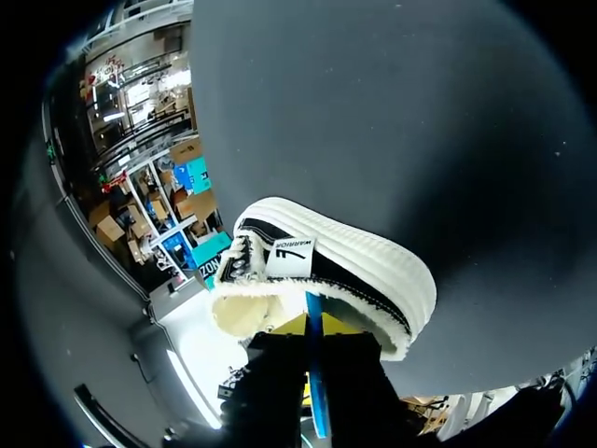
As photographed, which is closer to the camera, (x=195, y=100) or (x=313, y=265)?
(x=313, y=265)

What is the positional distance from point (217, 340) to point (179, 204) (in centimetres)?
234.5

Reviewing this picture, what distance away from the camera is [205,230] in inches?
112.64

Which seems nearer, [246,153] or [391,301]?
[391,301]

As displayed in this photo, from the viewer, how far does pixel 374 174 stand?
0.11 meters

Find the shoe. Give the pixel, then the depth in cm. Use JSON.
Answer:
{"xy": [354, 262], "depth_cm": 12.2}

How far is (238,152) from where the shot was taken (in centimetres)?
24.4

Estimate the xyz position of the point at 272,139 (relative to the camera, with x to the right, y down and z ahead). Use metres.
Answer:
(-0.037, -0.095, 0.170)

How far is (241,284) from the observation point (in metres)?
0.14

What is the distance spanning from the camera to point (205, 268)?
1.739ft

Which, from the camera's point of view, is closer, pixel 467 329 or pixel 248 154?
pixel 467 329

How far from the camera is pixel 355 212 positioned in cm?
13.9

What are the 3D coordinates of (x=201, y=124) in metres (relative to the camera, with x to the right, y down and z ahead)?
(-0.248, -0.255, 0.336)

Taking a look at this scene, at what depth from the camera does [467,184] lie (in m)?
0.07

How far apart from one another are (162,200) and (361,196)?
9.109 feet

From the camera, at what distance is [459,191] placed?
0.242 ft

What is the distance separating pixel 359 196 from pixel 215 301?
0.14 m

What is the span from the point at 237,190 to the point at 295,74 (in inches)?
9.87
